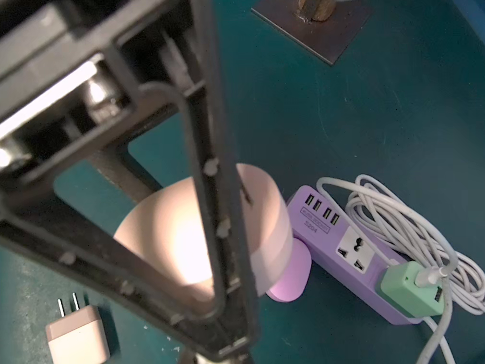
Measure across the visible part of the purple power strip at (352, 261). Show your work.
Physical size ≈ 4.6 cm
Edges: (338, 280), (367, 244)
Size in the image = sqrt((367 - 338)^2 + (280 - 244)^2) = 46 px
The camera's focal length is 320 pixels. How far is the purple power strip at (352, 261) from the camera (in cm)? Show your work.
Distance from the camera = focal length * physical size / size in the image = 320 * 4.6 / 46 = 32.0 cm
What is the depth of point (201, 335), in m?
0.083
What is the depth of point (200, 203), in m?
0.073
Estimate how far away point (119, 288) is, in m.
0.082
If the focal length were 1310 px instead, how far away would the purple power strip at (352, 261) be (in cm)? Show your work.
Distance from the camera = focal length * physical size / size in the image = 1310 * 4.6 / 46 = 131.0 cm
